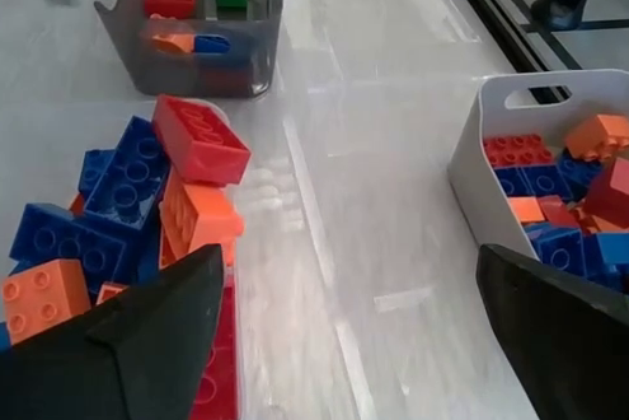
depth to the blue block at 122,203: 23.0 cm
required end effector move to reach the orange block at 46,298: left 13.8 cm; down 5.9 cm; forward 7.2 cm
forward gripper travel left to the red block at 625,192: 15.4 cm
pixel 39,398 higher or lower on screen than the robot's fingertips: lower
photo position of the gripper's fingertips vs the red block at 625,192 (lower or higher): lower
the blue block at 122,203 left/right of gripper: left
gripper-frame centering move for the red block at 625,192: right 19.5 cm; down 3.4 cm
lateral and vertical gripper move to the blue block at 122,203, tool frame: left 11.5 cm; down 2.7 cm
